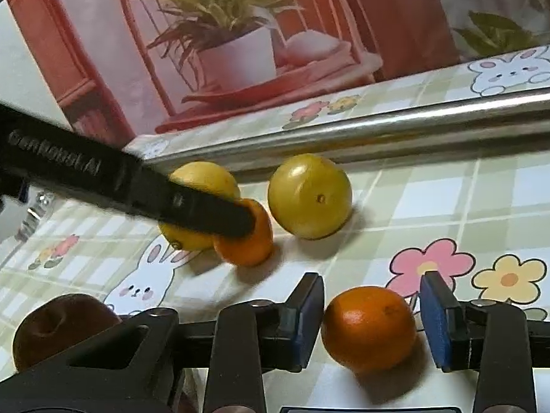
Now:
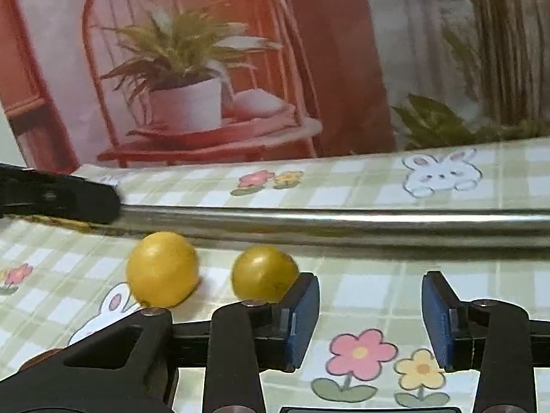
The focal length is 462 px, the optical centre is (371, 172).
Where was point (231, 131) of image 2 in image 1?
[288, 80]
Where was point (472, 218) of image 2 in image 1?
out of view
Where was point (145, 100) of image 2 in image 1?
[195, 63]
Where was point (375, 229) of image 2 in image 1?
[438, 126]
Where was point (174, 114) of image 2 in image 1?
[226, 72]
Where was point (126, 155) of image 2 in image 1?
[184, 123]
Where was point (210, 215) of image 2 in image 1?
[251, 145]
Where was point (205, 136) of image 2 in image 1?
[262, 89]
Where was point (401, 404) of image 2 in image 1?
hidden
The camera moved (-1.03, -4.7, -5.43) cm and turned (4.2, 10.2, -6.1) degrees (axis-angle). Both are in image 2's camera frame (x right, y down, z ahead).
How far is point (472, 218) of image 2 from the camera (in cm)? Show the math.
In image 1: out of view, so can't triangulate
Estimated depth ≈ 30.9 cm
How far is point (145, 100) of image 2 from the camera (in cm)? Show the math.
In image 1: (195, 63)
Lens distortion: too large to triangulate
Estimated depth ≈ 74.0 cm
